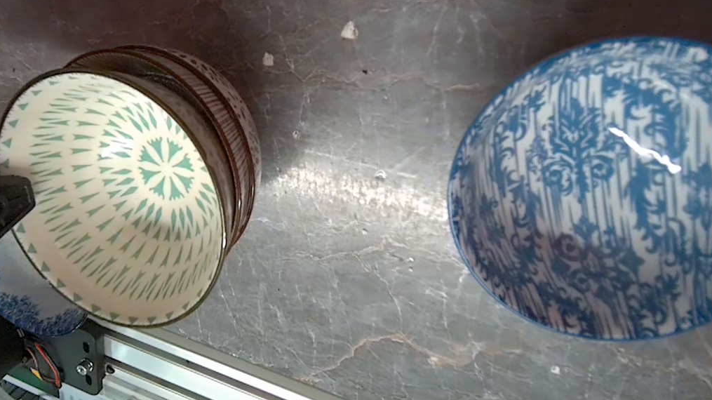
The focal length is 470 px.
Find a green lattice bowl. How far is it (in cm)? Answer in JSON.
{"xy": [121, 236], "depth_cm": 25.7}
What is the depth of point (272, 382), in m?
0.352
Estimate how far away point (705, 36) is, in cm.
19.8
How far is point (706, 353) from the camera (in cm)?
24.3
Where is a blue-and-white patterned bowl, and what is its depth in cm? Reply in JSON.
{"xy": [635, 171], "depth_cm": 21.4}
